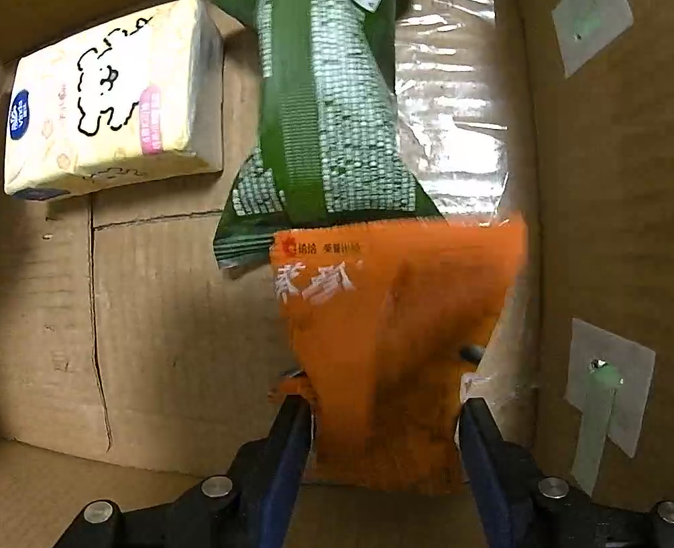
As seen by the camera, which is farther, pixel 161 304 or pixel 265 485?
pixel 161 304

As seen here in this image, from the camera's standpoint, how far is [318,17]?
10.0 centimetres

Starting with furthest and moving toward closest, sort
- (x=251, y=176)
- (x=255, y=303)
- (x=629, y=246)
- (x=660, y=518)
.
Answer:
(x=255, y=303), (x=251, y=176), (x=629, y=246), (x=660, y=518)

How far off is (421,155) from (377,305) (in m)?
0.09

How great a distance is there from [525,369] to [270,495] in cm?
11.7

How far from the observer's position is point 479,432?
0.287 feet

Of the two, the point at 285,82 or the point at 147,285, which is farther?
the point at 147,285

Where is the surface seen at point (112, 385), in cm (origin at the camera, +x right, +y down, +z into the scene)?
(-11.1, 5.2, 17.5)

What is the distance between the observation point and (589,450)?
10.1 centimetres

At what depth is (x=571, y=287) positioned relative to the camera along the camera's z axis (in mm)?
121

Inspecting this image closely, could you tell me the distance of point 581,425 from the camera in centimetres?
10.9

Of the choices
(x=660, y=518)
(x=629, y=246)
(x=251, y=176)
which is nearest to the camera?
(x=660, y=518)

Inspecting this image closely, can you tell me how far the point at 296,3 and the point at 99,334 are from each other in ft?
0.54

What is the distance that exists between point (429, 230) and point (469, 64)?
104 mm

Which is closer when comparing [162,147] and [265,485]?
[265,485]

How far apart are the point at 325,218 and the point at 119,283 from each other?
0.359ft

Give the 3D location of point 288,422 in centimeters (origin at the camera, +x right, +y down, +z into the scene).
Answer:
(-1.3, 3.6, 9.8)

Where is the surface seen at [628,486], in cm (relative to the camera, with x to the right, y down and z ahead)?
(7.6, 5.6, 7.8)

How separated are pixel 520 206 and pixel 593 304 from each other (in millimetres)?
55

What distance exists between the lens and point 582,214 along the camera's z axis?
0.370ft

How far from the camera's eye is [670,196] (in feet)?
0.23

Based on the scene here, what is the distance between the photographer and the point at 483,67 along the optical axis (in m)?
0.15

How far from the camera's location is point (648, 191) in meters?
0.08
